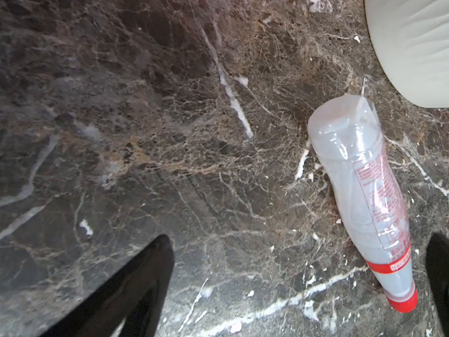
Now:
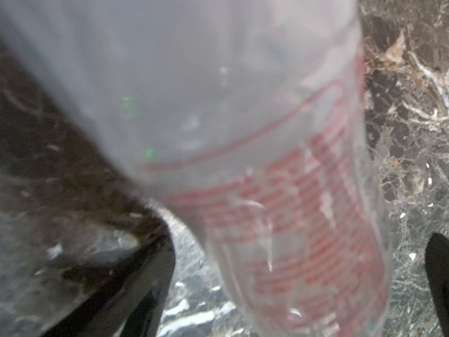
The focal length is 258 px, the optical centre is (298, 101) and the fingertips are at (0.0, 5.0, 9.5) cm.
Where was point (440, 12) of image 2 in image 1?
[391, 113]
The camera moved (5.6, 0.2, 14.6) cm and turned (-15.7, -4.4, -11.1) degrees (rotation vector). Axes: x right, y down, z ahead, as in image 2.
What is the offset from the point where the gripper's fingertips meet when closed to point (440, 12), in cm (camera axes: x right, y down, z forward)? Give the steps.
Match in image 1: (391, 113)
Lens distortion: small, but non-square pixels can throw off triangulation
Depth by eye ≈ 14.3 cm
Right of the camera ≈ 7.9 cm
Down from the camera ≈ -4.6 cm
Offset = (right, down, depth) - fingertips = (7.9, -4.6, 14.3) - (0.0, 5.0, 9.5) = (7.9, -9.6, 4.8) cm
Would closing now pinch that exact spot? no
